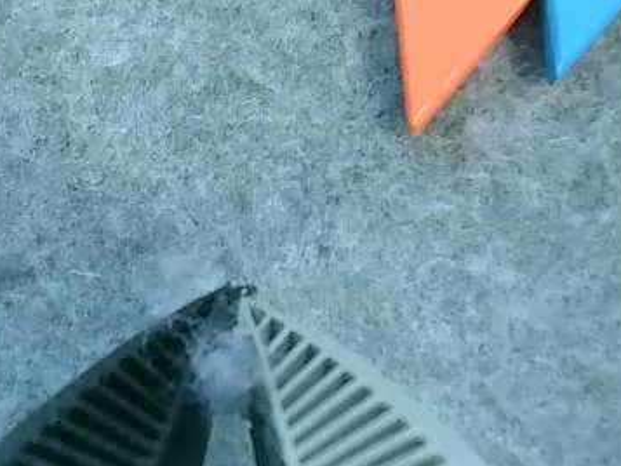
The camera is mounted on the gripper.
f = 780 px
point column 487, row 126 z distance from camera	0.140 m
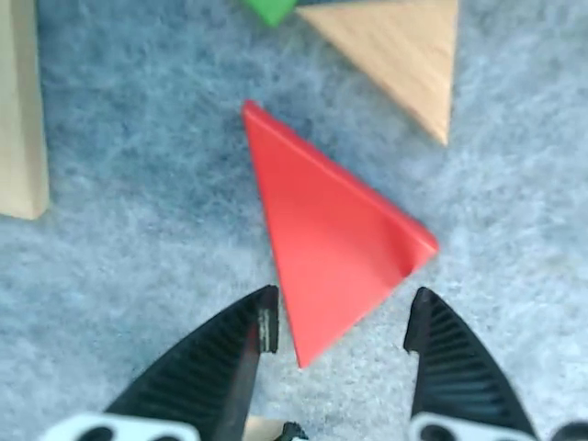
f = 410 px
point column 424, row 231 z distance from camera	0.122 m
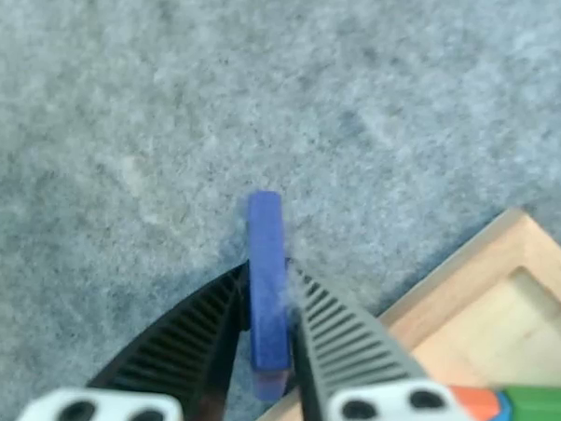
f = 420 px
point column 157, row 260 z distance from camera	0.129 m
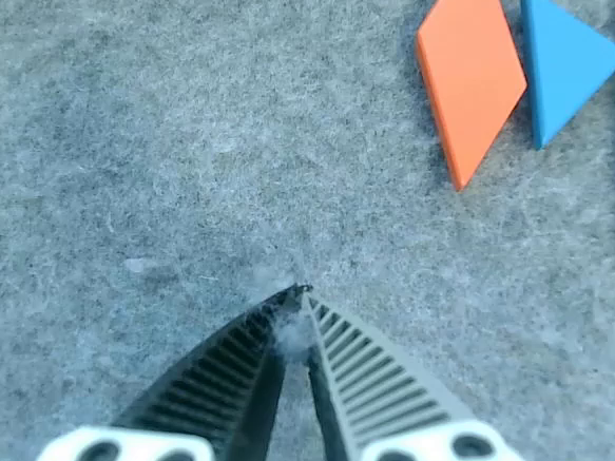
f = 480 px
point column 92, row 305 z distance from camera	0.152 m
